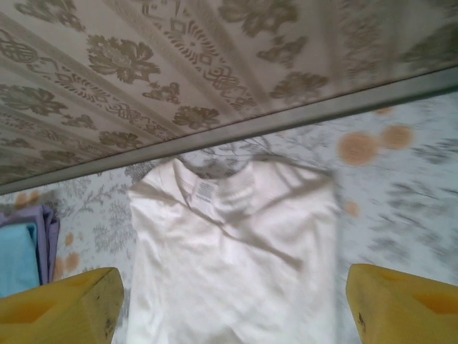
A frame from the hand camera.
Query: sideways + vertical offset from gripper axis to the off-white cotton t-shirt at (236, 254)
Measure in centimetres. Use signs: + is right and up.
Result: (+0.7, -16.3)
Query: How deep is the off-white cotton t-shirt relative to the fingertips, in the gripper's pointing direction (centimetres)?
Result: 19.6
